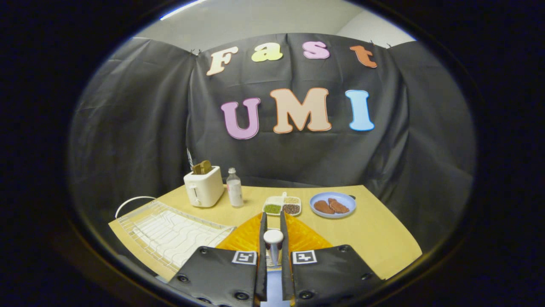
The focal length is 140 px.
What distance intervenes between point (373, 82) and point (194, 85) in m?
1.440

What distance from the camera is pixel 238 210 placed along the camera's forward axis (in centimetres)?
54.6

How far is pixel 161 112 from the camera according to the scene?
29.16 inches

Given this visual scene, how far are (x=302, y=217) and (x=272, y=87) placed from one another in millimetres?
862

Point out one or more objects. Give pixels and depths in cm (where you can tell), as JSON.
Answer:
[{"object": "spoon", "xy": [273, 239], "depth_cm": 8.4}, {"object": "blue dish", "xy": [332, 204], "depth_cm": 52.1}, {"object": "small clear bottle", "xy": [234, 187]}, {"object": "orange basket", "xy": [304, 236]}, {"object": "cream toaster", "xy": [204, 186], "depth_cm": 52.9}, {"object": "wooden bench", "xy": [383, 238]}]

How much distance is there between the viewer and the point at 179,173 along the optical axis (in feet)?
3.002

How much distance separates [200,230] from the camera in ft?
1.229

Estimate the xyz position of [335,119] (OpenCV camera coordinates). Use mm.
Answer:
(362, -271, 754)

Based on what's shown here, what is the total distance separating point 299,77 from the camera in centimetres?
75.8

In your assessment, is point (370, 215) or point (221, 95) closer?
point (370, 215)

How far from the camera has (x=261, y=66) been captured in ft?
2.609

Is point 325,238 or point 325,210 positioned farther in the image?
point 325,210

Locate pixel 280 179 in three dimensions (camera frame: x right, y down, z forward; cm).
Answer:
(3.8, 15.5, 90.5)

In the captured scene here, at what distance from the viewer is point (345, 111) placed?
729 millimetres

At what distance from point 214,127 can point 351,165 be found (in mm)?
983

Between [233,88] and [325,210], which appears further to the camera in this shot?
[233,88]

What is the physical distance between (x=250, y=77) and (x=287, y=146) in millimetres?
624

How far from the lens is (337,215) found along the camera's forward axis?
438 mm
